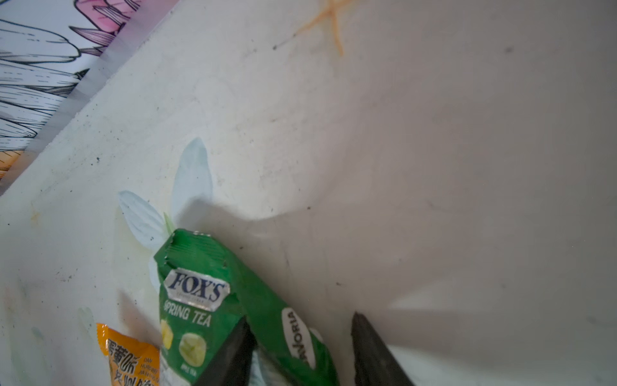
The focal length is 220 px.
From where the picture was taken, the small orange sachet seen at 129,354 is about 163 mm away.
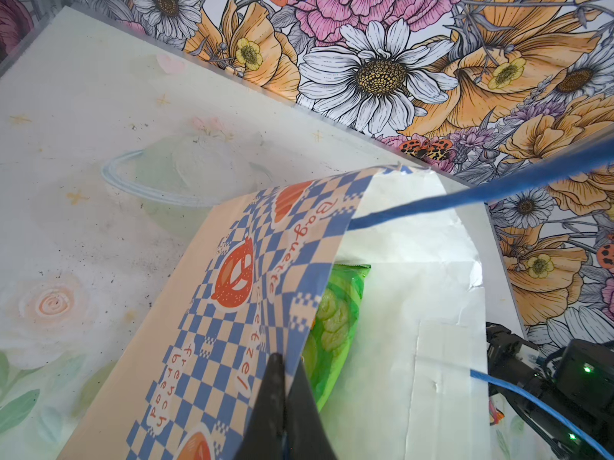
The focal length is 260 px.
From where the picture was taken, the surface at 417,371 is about 258 mm away.
